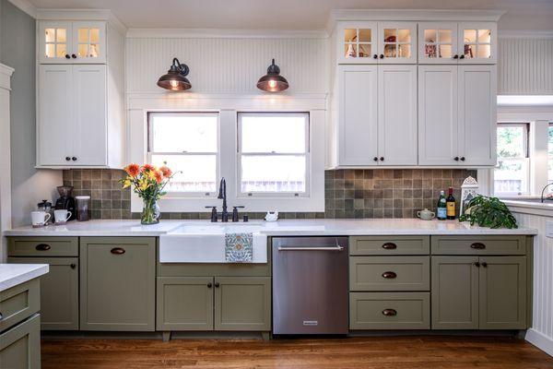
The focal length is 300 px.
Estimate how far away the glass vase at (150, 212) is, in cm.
269.3
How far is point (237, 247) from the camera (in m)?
2.30
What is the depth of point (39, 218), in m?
2.51
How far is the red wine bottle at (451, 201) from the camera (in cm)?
294.1
